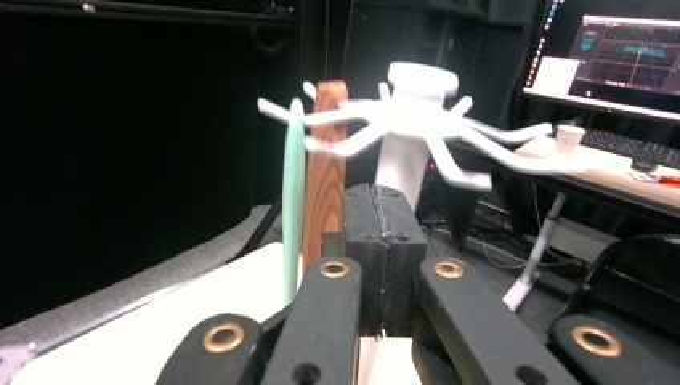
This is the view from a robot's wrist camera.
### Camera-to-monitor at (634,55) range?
around 1.181 m

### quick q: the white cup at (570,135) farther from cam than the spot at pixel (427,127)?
yes

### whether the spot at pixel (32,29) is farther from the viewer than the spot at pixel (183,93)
no

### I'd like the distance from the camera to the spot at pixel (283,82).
around 1.548 m

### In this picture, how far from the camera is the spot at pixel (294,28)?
around 1.382 m

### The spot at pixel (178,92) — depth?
around 1.232 m

